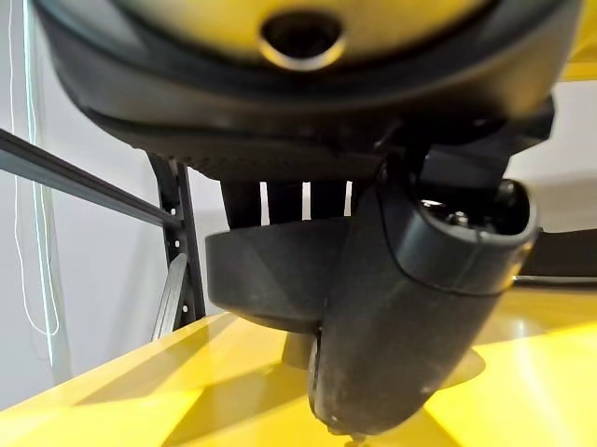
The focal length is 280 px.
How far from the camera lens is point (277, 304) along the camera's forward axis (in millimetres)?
88

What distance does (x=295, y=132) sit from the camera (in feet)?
0.176

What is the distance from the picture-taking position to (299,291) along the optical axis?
8.4 centimetres

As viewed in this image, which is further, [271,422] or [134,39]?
[271,422]

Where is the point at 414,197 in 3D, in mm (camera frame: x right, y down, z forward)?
(20, -8, 56)

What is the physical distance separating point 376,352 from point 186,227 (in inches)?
21.58

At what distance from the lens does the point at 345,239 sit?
76 millimetres

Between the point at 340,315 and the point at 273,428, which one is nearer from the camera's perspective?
the point at 340,315

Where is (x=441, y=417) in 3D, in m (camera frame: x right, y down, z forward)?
(0.050, 0.071, 0.111)

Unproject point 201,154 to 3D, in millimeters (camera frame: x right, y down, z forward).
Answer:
(-25, -18, 62)

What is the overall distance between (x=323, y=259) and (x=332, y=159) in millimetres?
29

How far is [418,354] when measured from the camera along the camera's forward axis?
0.218ft

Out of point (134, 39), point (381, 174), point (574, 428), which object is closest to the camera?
point (134, 39)

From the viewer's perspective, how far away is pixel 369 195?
6.2cm

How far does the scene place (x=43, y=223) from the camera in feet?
2.607

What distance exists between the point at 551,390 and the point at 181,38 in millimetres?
170

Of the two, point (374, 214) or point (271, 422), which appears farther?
point (271, 422)

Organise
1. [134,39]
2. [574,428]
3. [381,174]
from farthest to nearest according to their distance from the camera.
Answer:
[574,428] → [381,174] → [134,39]

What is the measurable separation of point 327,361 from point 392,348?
0.068 ft

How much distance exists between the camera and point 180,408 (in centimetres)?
14.0

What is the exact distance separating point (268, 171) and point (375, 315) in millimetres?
45

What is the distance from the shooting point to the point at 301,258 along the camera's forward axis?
82 mm
